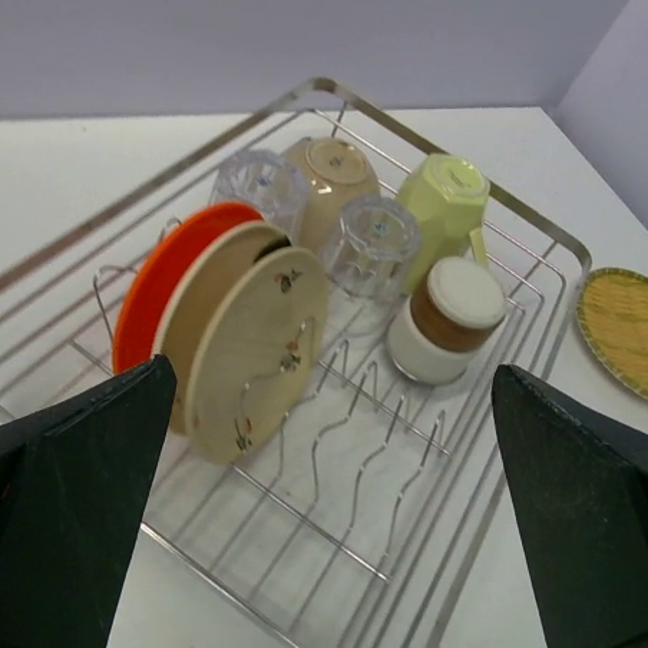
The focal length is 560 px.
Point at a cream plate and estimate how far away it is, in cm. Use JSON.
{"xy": [261, 340], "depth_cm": 38.8}
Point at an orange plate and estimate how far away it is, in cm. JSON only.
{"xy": [178, 250], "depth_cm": 32.4}
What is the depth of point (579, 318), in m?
0.584
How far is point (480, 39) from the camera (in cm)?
70.0
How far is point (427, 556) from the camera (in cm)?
41.0
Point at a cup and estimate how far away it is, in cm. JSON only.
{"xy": [449, 317], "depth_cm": 40.7}
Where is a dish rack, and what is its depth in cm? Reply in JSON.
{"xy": [341, 534], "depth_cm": 39.8}
